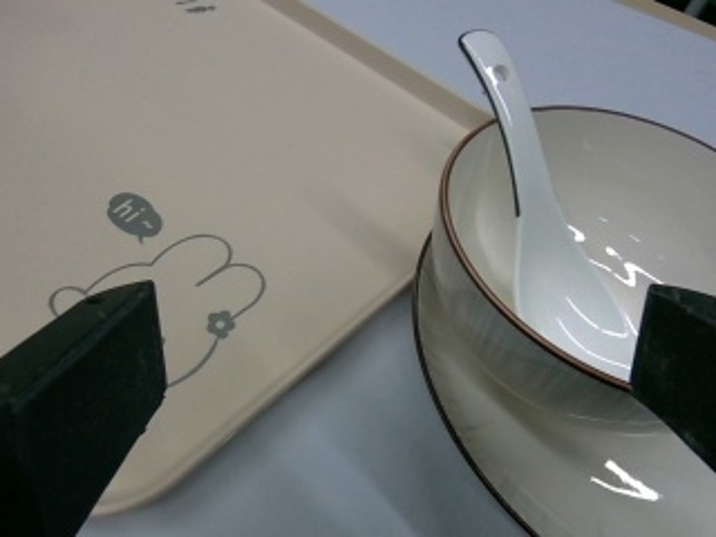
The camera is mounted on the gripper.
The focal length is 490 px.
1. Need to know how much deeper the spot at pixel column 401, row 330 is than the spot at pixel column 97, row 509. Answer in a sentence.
The spot at pixel column 401, row 330 is farther by 0.052 m.
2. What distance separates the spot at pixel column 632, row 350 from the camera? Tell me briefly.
Maybe 0.175 m.
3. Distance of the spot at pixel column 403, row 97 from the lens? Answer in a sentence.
The camera is 0.294 m from the spot at pixel column 403, row 97.
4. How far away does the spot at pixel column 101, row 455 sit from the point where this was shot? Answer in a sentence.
That's 0.071 m.
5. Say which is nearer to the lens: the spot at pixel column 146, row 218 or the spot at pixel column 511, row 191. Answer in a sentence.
The spot at pixel column 511, row 191 is closer to the camera.
